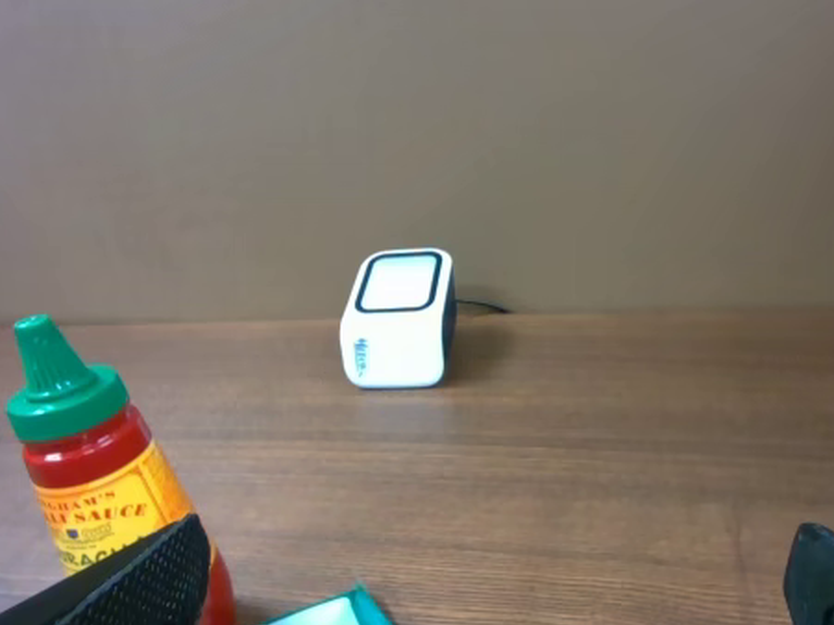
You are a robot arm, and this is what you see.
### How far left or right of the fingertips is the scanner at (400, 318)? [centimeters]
Maybe 8.5 centimeters left.

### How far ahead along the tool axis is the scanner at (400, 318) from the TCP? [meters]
The scanner at (400, 318) is 0.393 meters ahead.

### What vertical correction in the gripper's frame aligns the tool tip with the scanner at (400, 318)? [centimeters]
Shift 13.0 centimeters down.

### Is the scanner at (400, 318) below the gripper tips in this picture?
No.

